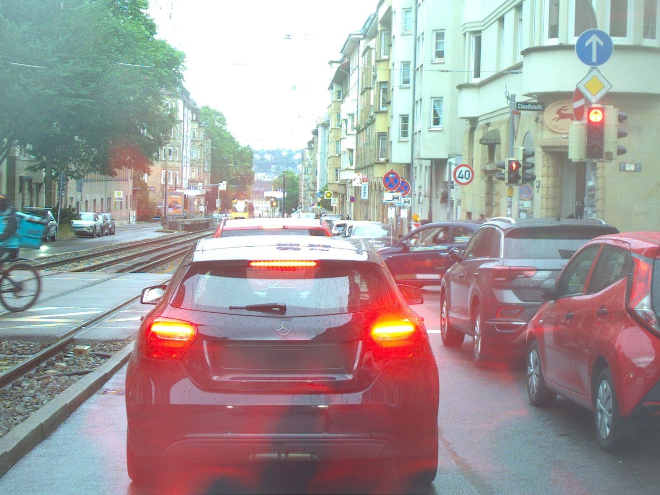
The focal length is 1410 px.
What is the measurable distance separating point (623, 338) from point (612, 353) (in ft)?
0.59

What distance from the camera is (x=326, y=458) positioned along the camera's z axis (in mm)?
7537

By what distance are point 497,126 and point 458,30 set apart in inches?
443

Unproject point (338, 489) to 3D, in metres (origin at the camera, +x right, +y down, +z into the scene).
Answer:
(0.04, 1.29, 7.60)

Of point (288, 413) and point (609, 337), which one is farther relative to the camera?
point (609, 337)

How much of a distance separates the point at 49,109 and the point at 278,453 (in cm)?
4948

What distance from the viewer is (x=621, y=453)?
910cm

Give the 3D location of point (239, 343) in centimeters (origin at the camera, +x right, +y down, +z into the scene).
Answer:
(-49, 52, 763)

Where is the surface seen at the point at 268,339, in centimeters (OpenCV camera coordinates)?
(-33, 49, 762)

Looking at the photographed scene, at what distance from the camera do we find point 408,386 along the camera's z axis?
7.68 m

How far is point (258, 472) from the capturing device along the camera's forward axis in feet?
24.7

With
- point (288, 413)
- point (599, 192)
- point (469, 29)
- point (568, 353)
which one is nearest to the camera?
point (288, 413)

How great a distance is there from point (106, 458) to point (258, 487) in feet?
6.14

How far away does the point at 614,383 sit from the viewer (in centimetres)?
945

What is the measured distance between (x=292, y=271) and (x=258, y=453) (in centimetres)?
102

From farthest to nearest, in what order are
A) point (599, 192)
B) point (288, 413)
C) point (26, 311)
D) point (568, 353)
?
point (599, 192) → point (26, 311) → point (568, 353) → point (288, 413)

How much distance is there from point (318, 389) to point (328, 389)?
2.1 inches

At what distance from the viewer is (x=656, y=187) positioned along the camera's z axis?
3441 centimetres

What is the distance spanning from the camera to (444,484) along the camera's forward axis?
8.07 metres

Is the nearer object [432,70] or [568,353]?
[568,353]

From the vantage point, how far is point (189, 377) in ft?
24.9

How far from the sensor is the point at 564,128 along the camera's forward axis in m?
35.0

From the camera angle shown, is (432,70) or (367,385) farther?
(432,70)
